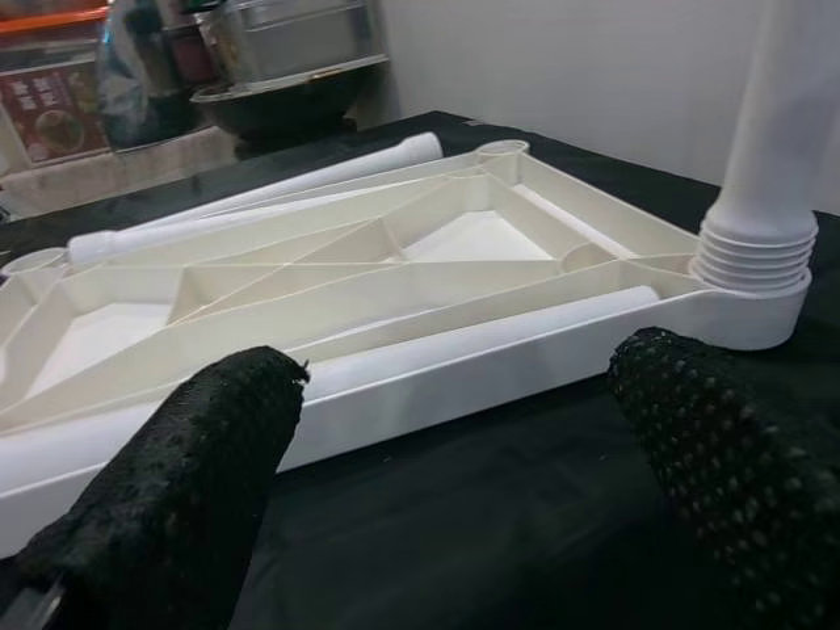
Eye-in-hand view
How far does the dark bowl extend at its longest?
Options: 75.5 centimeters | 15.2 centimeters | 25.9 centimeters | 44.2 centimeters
25.9 centimeters
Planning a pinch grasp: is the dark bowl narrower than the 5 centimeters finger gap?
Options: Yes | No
No
